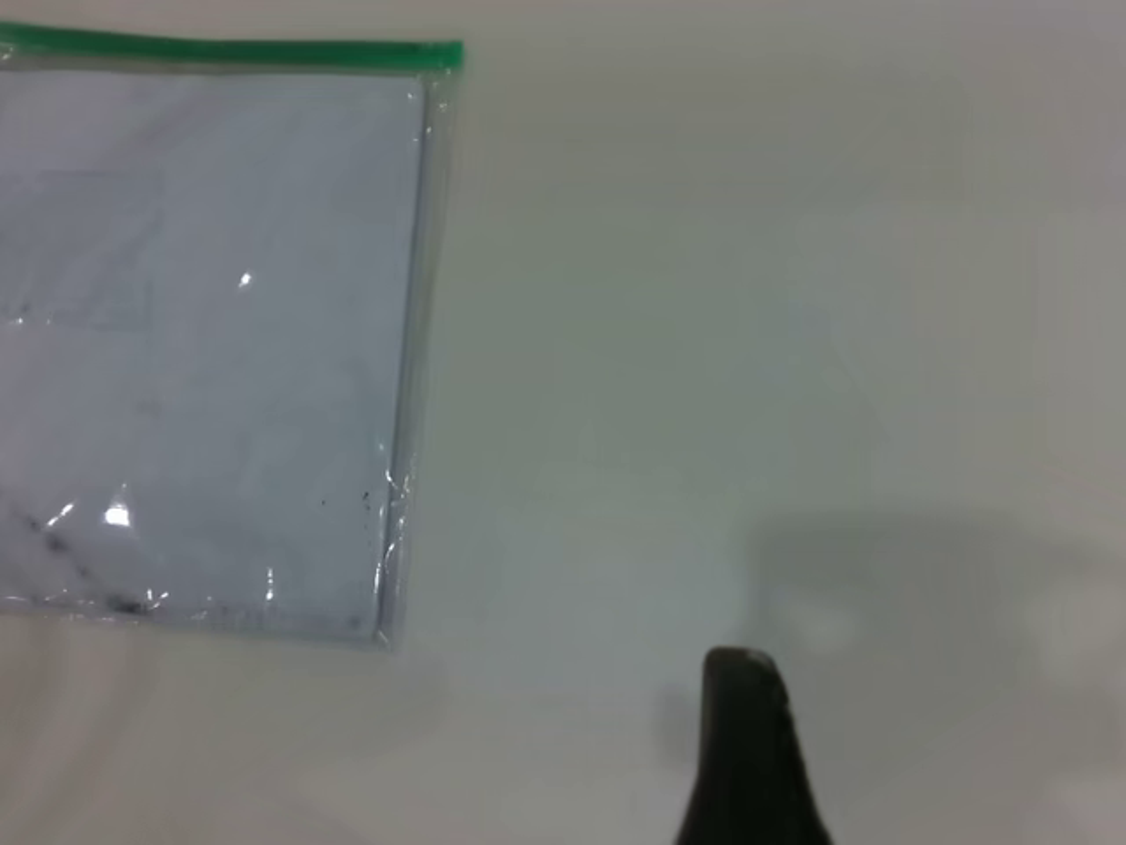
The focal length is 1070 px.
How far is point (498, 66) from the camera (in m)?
0.433
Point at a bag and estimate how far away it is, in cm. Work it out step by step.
Pixel: (213, 335)
Edge pixels: (206, 625), (231, 43)
Size in pixels = √((231 - 206)² + (625 - 43)²) = 583 px
Actual size ≈ 23.7 cm
Depth = focal length × actual size / size in pixels = 1070 × 23.7 / 583 = 43.5 cm
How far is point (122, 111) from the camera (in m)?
0.446
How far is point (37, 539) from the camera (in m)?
0.425
